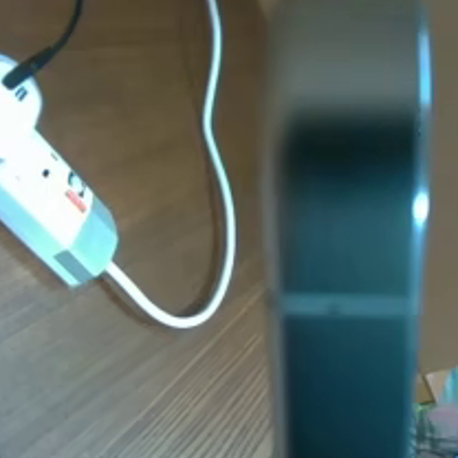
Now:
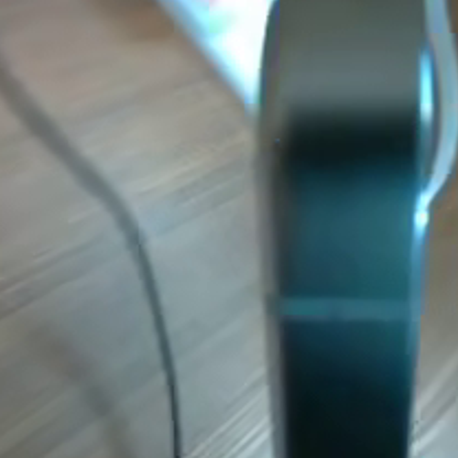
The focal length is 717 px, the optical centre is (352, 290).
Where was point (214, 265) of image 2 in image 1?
out of view
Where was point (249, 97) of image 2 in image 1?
[22, 234]
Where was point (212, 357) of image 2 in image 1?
out of view
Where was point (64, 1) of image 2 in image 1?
out of view
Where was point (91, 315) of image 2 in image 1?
out of view
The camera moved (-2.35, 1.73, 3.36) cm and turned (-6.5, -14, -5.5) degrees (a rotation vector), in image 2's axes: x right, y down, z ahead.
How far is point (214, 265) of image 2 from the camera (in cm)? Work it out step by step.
Same point in image 1: out of view, so can't triangulate
Depth by eye ≈ 41.4 cm
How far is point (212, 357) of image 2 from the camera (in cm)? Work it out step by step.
Same point in image 1: out of view, so can't triangulate
Depth by eye ≈ 40.5 cm
